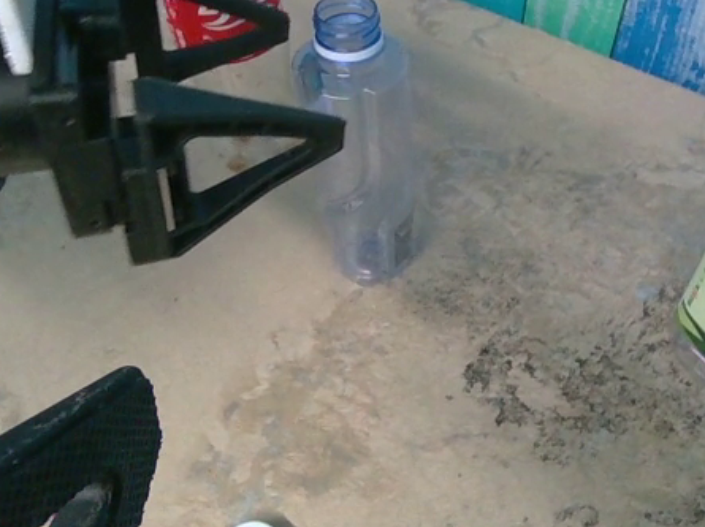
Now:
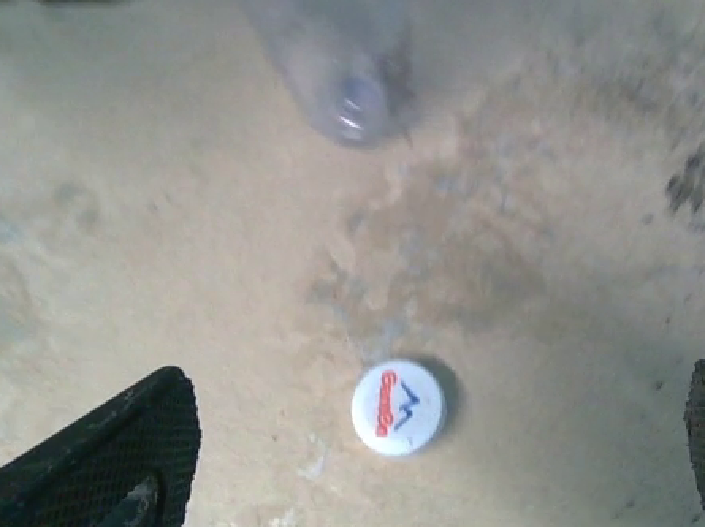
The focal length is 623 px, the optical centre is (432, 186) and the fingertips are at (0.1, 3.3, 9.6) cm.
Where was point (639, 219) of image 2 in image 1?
[443, 397]
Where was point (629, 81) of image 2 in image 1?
[442, 290]
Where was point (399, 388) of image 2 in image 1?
out of view
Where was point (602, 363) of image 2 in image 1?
[409, 512]
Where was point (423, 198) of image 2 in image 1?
[284, 389]
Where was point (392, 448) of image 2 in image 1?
out of view
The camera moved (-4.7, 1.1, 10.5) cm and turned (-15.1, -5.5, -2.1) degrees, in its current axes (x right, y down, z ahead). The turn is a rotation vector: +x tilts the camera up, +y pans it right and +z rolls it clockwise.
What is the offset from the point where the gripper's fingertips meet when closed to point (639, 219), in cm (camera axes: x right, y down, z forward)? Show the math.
Match in image 1: (443, 397)
Lens distortion: small
Corrected for the turn = (443, 397) rotated by (15.1, 5.5, 2.1) degrees = (497, 227)
Shift in x = 497 - 639 = -142 px
Pixels from centre = 497 - 432 = 65 px
Depth = (focal length · move right - pixels from centre · move ahead) / shift = (623 · (-4.7) - 65 · 10.5) / (-142) = (-2928.1 - 682.5) / (-142) = -3610.6 / (-142) = 25.4 cm
Right of the camera = (x - centre x) · depth / focal length = (639 - 432) · 25.4 / 623 = 8.4 cm
Down from the camera = (y - centre y) · depth / focal length = (219 - 186) · 25.4 / 623 = 1.3 cm
Offset = (right, down, depth) - fingertips = (8.4, 1.3, 25.4) - (0.1, 3.3, 9.6) = (8.3, -2.0, 15.8) cm
Between the fingers? no
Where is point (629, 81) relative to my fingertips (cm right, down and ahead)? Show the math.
Match in image 1: (442, 290)
Lens distortion: small
Corrected for the turn = (442, 290) rotated by (15.1, 5.5, 2.1) degrees = (501, 126)
Shift in x = 501 - 629 = -128 px
Pixels from centre = 501 - 432 = 69 px
Depth = (focal length · move right - pixels from centre · move ahead) / shift = (623 · (-4.7) - 69 · 10.5) / (-128) = (-2928.1 - 724.5) / (-128) = -3652.6 / (-128) = 28.5 cm
Right of the camera = (x - centre x) · depth / focal length = (629 - 432) · 28.5 / 623 = 9.0 cm
Down from the camera = (y - centre y) · depth / focal length = (81 - 186) · 28.5 / 623 = -4.8 cm
Offset = (right, down, depth) - fingertips = (9.0, -4.8, 28.5) - (0.1, 3.3, 9.6) = (8.9, -8.1, 18.9) cm
Between the fingers? no
